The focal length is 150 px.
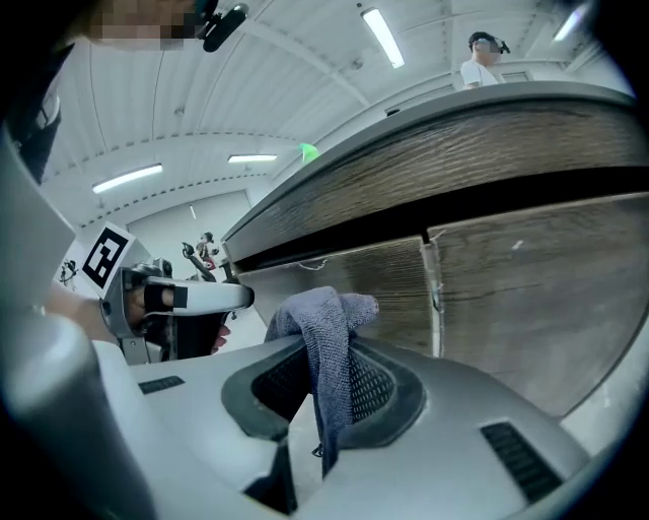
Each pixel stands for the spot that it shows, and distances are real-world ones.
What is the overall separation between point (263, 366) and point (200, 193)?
16.180ft

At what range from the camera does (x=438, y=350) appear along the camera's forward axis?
14.4cm

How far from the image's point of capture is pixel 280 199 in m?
0.17

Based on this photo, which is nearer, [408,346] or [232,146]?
[408,346]

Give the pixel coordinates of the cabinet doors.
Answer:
(527,296)

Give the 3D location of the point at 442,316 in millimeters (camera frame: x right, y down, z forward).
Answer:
(118, 56, 128)

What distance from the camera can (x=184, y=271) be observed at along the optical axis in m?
3.01

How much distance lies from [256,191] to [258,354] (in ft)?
17.68

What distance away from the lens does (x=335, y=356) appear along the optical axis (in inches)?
3.15

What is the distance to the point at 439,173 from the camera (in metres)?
0.09

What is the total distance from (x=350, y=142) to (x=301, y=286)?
0.19 metres

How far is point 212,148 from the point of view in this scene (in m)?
2.21

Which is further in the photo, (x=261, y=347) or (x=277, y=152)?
(x=277, y=152)

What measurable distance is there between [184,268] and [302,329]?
455.4cm

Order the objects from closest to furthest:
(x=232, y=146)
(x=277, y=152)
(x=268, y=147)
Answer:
(x=232, y=146), (x=268, y=147), (x=277, y=152)

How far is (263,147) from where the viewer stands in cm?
295.6

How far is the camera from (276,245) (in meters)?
0.21

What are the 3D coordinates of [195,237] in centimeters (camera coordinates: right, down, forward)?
(-334.9, -59.5, 325.4)
